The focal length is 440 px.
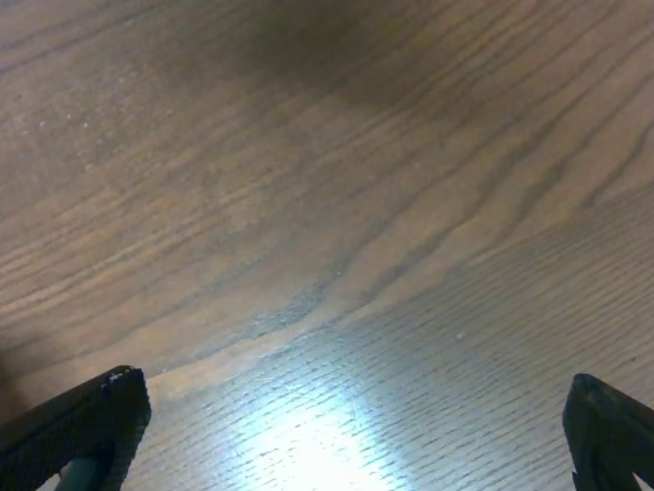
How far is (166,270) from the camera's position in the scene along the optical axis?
0.236 meters

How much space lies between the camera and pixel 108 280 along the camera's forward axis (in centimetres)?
23.8

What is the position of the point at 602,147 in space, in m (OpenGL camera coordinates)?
(0.146, 0.051, -0.224)

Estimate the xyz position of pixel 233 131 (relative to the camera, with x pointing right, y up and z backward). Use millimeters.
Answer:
(-48, 58, -230)

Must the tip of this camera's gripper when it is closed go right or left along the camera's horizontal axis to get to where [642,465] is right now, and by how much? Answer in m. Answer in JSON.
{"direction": "right", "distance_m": 0.047}

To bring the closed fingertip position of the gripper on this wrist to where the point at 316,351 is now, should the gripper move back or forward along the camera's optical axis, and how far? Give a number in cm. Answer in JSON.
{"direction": "forward", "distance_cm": 14.2}

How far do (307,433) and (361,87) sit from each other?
7.30 inches

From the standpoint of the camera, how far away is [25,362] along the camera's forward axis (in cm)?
24.3

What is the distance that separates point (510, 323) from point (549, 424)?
0.062 meters

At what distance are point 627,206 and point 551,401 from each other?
11.3 centimetres

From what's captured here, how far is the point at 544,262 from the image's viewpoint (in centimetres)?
22.9

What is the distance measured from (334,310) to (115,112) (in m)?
0.152

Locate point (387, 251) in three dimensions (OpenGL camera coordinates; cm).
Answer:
(3.2, -0.3, -23.2)

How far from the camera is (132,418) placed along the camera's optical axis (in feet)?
0.315

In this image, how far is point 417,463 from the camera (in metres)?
0.240

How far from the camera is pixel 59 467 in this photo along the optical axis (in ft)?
0.239

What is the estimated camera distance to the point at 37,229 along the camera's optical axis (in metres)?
0.237

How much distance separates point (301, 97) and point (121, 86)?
0.092 metres

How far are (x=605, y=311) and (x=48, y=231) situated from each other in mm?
299

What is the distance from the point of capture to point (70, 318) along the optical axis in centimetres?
24.0

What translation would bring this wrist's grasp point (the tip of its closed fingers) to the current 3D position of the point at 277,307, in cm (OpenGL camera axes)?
(-3.1, 0.2, -14.1)

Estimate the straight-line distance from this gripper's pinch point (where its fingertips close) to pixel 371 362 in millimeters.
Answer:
146
